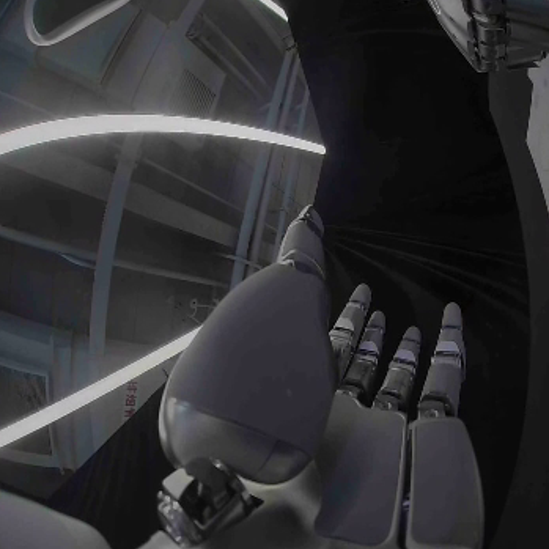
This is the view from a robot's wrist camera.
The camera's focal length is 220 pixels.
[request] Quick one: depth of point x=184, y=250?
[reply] About 2.38 m
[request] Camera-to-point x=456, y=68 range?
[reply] About 0.58 m
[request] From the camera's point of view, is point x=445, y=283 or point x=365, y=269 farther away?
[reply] Point x=365, y=269
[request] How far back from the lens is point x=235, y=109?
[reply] About 2.67 m
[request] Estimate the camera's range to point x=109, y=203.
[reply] About 1.62 m
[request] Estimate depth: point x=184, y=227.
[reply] About 2.24 m
